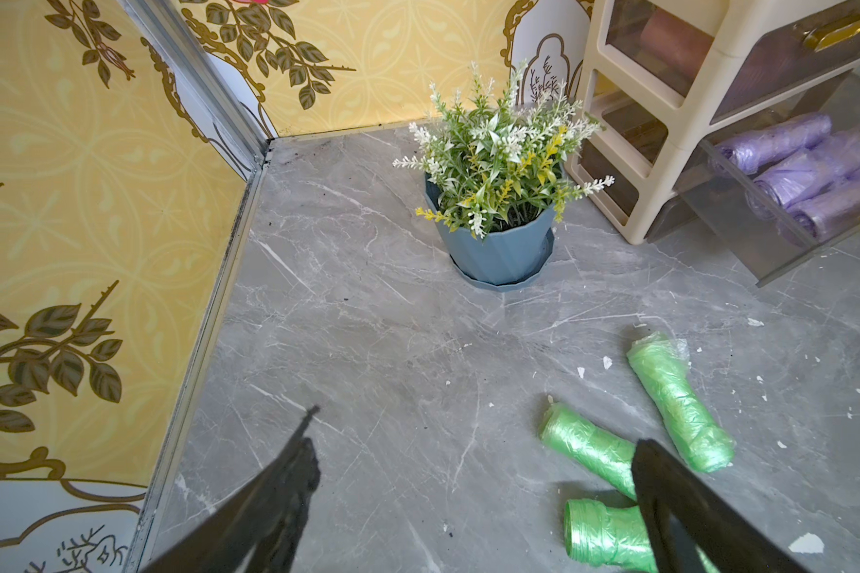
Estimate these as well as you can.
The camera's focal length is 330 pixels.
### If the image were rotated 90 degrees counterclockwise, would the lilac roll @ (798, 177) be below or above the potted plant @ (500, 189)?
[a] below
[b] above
b

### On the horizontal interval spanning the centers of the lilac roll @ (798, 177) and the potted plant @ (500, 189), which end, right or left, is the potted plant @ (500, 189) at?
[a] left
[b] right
a

